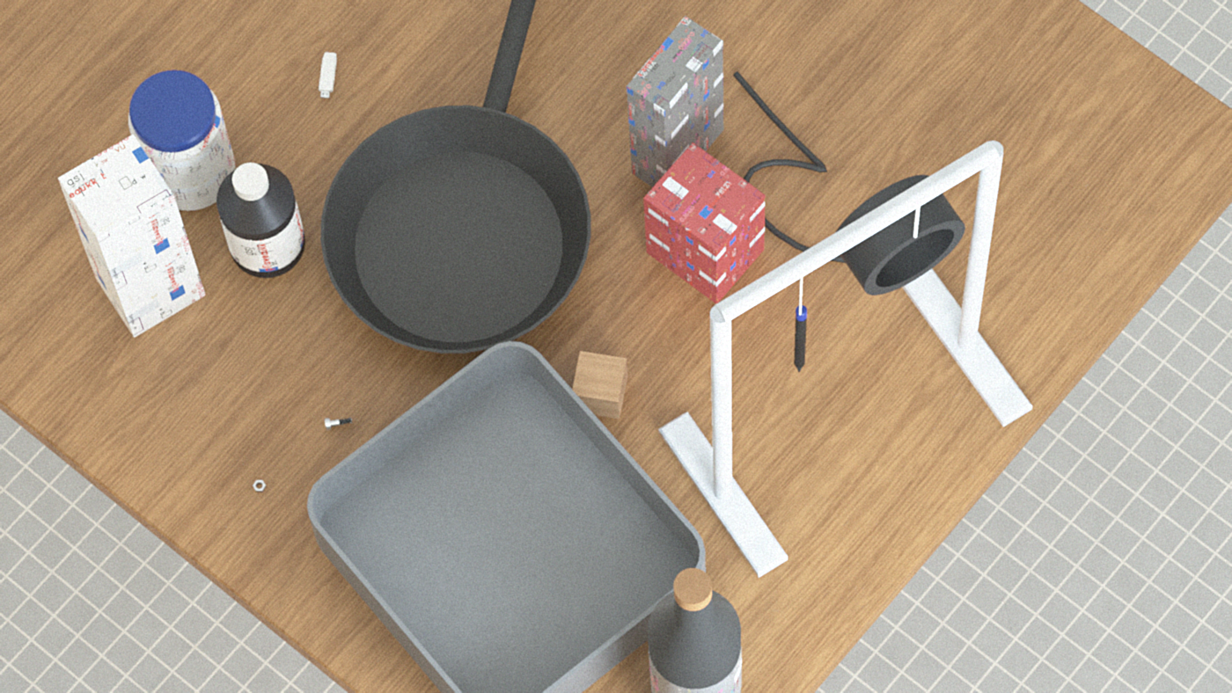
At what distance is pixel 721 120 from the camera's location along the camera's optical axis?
142.36 inches

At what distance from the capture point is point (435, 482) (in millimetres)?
3519

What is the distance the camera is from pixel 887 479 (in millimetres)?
3511

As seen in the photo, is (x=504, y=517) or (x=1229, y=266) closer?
(x=504, y=517)

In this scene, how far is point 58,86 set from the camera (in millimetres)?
3677

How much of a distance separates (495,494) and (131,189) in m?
0.417

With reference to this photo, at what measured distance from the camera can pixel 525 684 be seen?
11.310 feet

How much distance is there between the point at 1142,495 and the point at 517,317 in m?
1.102

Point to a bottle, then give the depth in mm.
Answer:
(694, 639), 3224 mm

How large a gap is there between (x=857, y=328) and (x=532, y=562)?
1.177 feet

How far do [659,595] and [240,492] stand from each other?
379 mm

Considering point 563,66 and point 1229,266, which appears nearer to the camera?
point 563,66

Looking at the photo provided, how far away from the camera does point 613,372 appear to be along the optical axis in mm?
3511

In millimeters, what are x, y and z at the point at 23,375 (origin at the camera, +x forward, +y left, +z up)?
(3571, 525, -25)

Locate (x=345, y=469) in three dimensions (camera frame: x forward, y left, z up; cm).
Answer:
(346.9, 23.3, -10.6)

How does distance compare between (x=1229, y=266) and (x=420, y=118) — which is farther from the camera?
(x=1229, y=266)

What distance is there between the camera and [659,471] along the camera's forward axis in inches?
138.57

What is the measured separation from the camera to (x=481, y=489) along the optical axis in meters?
3.515
